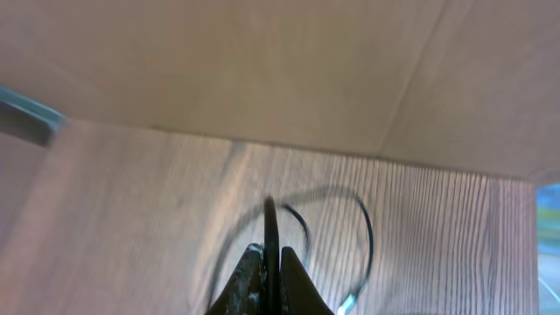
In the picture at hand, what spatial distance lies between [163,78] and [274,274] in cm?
27.3

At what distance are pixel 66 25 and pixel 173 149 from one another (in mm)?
270

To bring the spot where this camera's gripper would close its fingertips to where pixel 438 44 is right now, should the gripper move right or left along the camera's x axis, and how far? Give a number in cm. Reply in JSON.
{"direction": "right", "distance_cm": 9.8}

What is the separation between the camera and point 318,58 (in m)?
0.209

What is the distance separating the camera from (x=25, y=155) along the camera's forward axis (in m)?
0.516

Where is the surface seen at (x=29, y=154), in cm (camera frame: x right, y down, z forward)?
(-46.1, -0.3, 52.2)

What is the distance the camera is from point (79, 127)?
1.788 feet

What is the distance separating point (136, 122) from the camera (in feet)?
1.579

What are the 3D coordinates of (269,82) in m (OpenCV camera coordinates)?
(-0.007, -0.067, 0.259)

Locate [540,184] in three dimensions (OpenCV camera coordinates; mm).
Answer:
(337, 36, 361)

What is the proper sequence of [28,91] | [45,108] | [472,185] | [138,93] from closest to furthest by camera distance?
[138,93] → [472,185] → [28,91] → [45,108]

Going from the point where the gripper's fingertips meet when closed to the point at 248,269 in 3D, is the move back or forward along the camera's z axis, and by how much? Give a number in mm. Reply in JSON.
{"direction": "back", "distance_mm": 23}

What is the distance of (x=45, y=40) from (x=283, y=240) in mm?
354

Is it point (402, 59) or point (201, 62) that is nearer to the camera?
point (402, 59)

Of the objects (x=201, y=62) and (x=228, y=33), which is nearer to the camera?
(x=228, y=33)

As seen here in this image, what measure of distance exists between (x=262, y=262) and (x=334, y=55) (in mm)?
167

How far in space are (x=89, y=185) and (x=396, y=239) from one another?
20.15 inches

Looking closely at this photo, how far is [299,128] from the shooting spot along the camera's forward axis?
35.5 centimetres

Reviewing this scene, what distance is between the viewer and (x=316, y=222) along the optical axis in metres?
0.404

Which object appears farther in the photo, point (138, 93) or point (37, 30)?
point (138, 93)

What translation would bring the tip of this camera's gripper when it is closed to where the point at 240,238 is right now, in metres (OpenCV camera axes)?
(-0.055, 0.087, 0.324)

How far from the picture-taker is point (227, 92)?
0.977 feet

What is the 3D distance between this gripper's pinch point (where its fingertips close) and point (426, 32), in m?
0.155

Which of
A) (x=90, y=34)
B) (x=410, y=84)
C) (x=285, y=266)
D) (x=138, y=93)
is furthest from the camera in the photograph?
(x=138, y=93)

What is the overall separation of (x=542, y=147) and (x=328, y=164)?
0.777 ft

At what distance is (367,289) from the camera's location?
0.366 metres

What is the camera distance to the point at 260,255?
0.082 m
